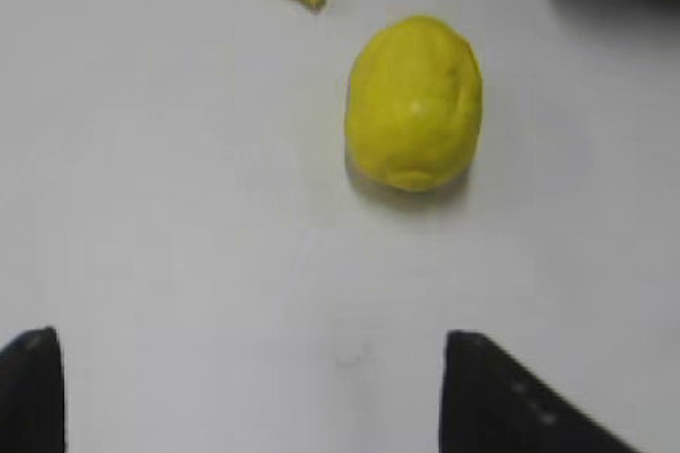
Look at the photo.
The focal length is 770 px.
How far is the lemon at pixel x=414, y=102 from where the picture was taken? 34.7 centimeters or so.
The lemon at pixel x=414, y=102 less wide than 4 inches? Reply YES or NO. YES.
